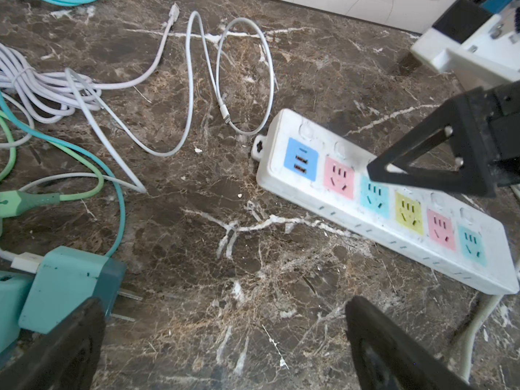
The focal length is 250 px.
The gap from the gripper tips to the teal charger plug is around 0.100 meters.
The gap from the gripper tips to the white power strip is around 0.210 meters.
